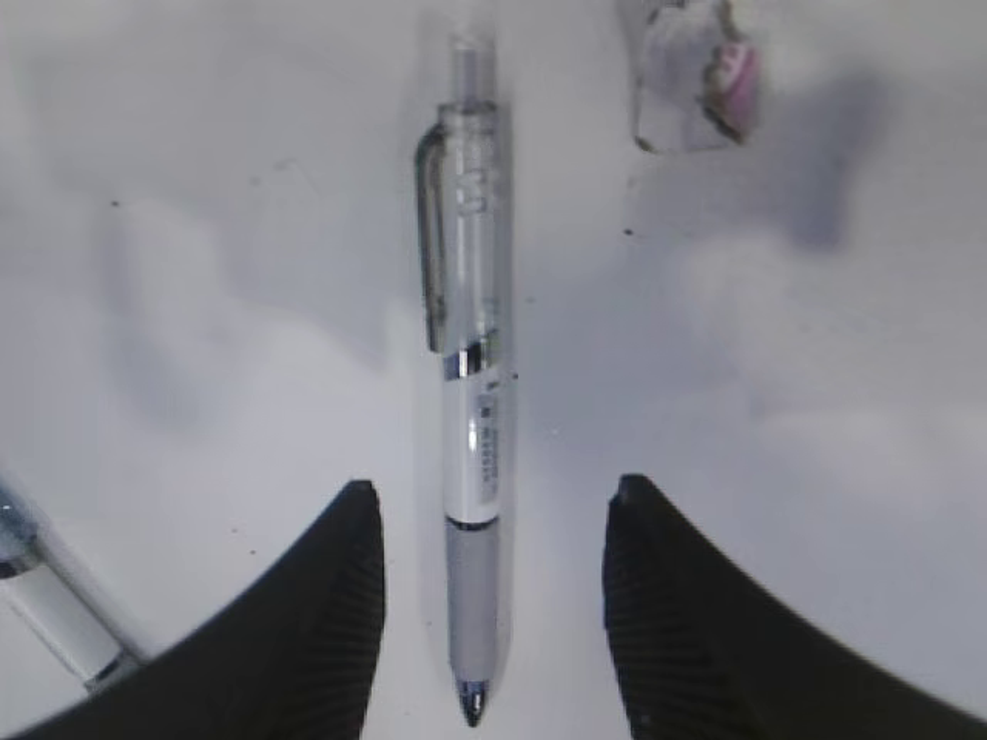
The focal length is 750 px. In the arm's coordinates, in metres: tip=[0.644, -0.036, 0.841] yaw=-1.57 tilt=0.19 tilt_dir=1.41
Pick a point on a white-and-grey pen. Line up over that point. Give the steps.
White-and-grey pen: at (471, 387)
Spot straight below the gripper: (520, 391)
Error right in the image: about -0.008 m
Error up in the image: about 0.003 m
Image right, in the arm's axes = (cos(yaw), sin(yaw)) = (cos(-1.57), sin(-1.57)) = (0.001, -1.000)
Image up, in the arm's axes = (-sin(yaw), cos(yaw)) = (1.000, 0.001)
Move = error right * image right + error up * image up = -0.008 * (0.001, -1.000) + 0.003 * (1.000, 0.001) = (0.003, 0.008) m
New position = tip + move = (0.644, -0.036) + (0.003, 0.008) = (0.647, -0.028) m
Distance to move = sqrt(0.003^2 + 0.008^2) = 0.009 m
Lined up before moving (within 0.02 m)? 0.009 < 0.02, so yes
